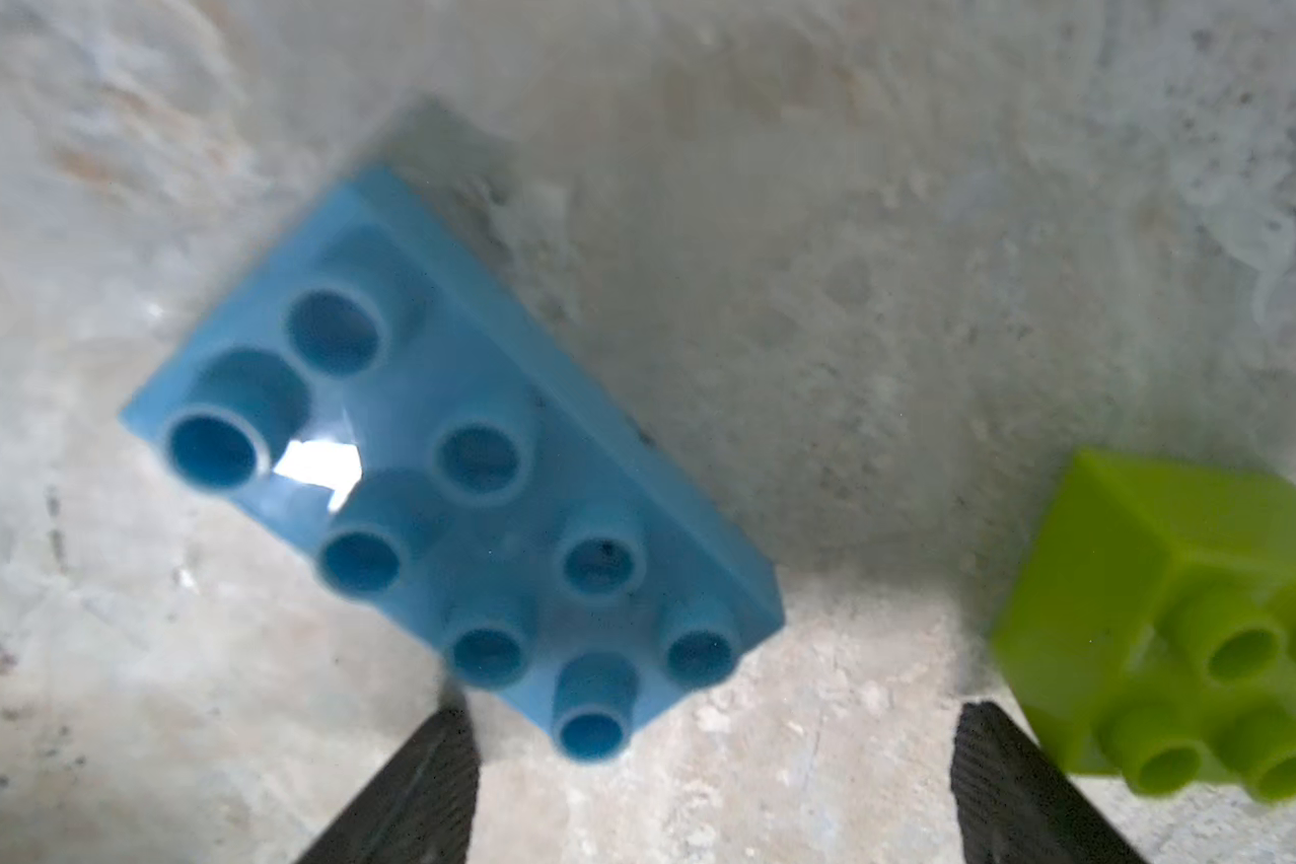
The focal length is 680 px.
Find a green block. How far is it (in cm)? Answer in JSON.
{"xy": [1201, 612], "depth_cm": 7.1}
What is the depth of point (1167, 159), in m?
0.072
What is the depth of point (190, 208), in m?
0.065
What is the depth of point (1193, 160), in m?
0.072
